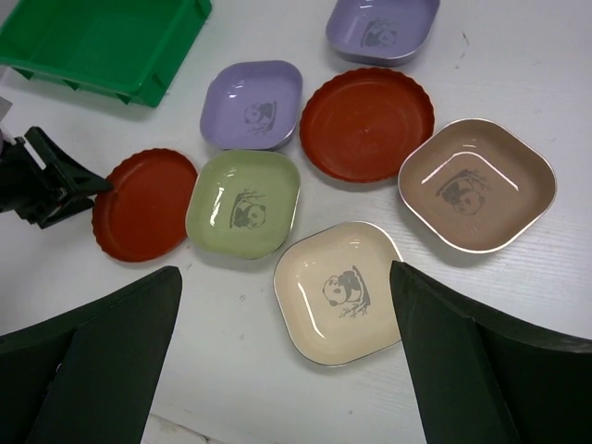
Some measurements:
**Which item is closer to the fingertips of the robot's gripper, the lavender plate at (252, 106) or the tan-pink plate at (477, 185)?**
The tan-pink plate

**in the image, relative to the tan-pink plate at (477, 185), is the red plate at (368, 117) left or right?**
Left

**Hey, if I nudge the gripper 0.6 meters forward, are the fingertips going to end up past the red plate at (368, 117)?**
Yes

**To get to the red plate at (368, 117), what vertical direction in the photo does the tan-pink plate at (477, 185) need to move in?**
Up

